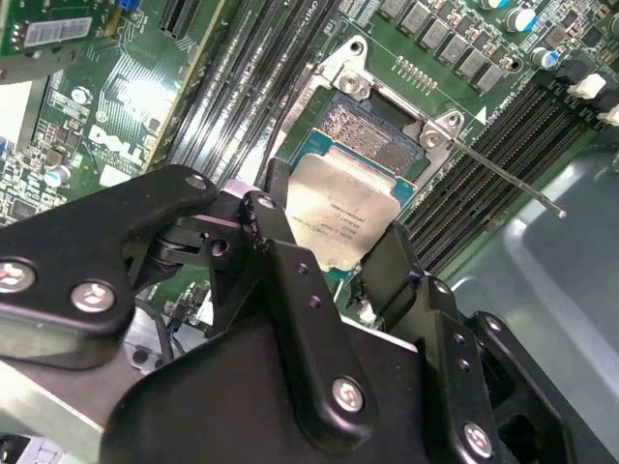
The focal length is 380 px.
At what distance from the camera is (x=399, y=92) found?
0.172 metres

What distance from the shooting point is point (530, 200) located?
20.1 cm

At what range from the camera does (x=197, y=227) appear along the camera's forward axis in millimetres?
101

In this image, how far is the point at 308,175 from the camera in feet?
0.445

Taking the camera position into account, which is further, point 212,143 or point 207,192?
point 212,143

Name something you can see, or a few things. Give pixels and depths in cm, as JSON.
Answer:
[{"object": "cpu", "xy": [340, 216], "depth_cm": 14.4}, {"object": "open socket", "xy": [372, 130], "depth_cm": 17.8}, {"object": "thin metal lever", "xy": [503, 174], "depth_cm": 18.3}]

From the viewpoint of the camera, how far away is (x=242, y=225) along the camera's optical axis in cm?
10.7

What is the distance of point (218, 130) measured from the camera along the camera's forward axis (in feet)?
0.586

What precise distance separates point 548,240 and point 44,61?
219 millimetres

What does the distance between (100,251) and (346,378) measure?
4.9cm

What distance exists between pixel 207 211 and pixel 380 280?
0.226ft

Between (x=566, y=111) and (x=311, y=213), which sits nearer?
(x=311, y=213)

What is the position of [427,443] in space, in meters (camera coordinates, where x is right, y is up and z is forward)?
(0.022, -0.039, 0.069)

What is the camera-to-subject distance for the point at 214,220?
0.339 feet

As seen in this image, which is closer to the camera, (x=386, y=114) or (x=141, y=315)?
(x=386, y=114)

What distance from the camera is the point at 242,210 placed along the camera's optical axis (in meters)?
0.111

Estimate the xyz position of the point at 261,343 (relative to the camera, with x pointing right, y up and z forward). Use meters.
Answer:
(-0.009, -0.021, 0.072)

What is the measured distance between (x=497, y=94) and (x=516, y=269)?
3.33 inches
